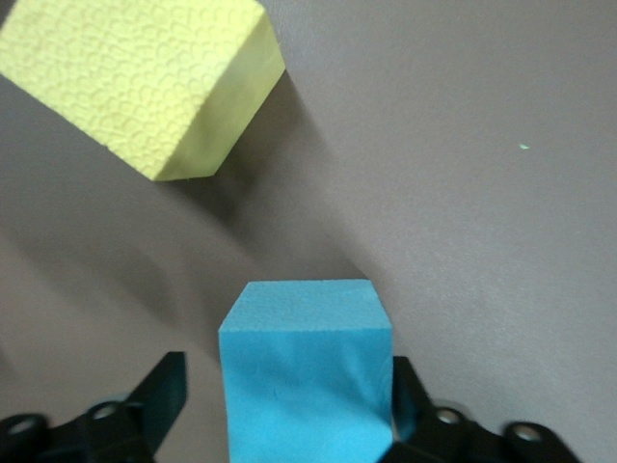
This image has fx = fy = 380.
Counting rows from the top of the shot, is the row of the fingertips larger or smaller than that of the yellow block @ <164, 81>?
The row number is larger for the fingertips.
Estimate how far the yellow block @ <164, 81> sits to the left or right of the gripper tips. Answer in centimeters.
It's 3.2 centimeters to the left.
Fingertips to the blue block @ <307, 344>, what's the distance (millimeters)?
Roughly 54 millimeters.
